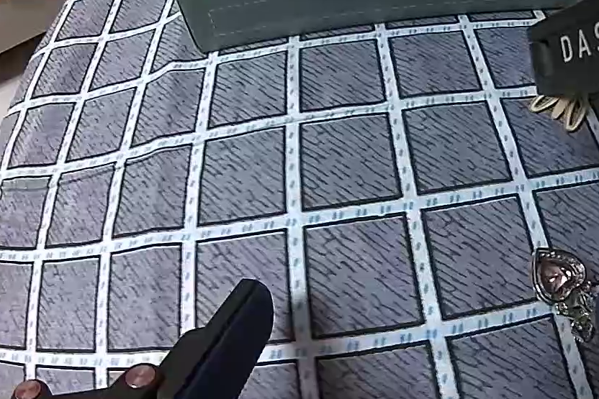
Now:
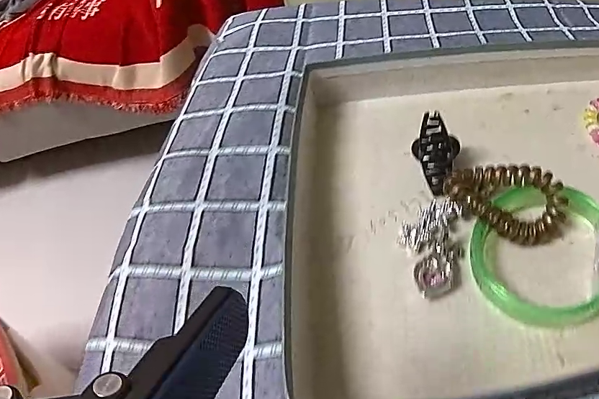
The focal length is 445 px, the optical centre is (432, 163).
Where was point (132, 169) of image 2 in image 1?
hidden
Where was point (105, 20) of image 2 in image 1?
out of view
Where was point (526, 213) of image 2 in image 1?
out of view
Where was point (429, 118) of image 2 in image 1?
out of view
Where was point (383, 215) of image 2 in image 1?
out of view
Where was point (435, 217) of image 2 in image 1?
out of view
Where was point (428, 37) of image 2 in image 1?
out of view
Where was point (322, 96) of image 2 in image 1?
out of view
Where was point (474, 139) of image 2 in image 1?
out of view
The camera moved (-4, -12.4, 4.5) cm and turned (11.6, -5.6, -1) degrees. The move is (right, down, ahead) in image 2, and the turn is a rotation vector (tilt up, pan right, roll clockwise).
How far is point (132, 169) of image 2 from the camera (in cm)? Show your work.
In image 1: hidden, so can't triangulate
Depth ≈ 101.3 cm
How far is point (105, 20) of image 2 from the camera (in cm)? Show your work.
In image 1: out of view, so can't triangulate
Depth ≈ 70.5 cm
